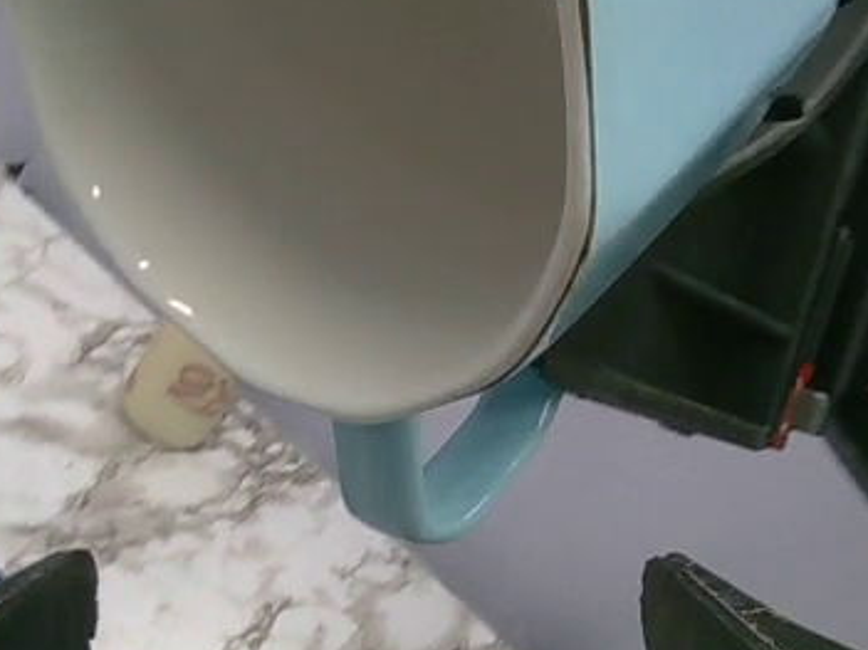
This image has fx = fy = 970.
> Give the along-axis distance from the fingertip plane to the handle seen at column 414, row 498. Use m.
~0.005 meters
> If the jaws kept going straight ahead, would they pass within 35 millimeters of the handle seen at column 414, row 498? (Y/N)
Y
